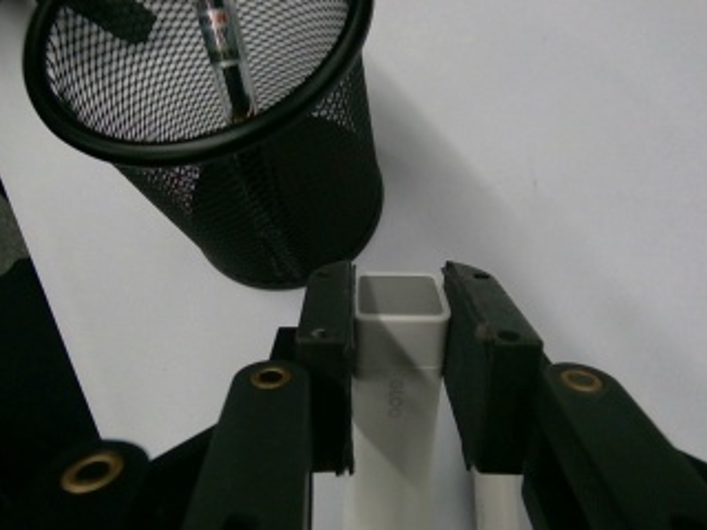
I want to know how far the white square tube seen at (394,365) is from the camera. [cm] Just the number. 9.8
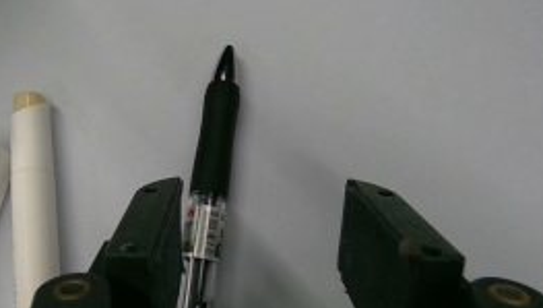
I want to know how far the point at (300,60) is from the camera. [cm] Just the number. 16.0
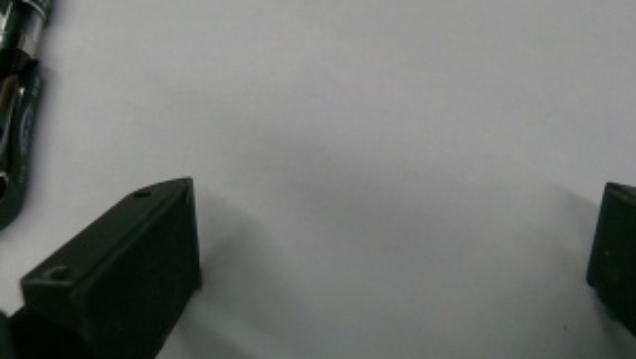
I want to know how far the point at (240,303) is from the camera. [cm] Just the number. 9.7
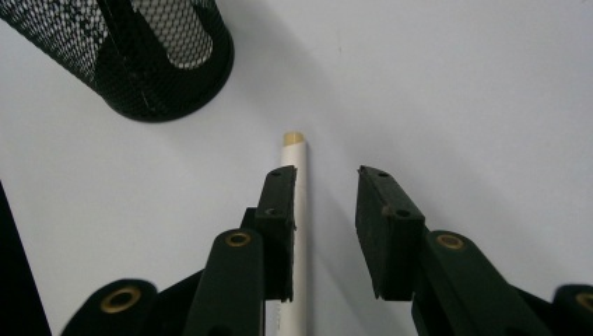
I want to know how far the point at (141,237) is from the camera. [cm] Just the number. 14.9
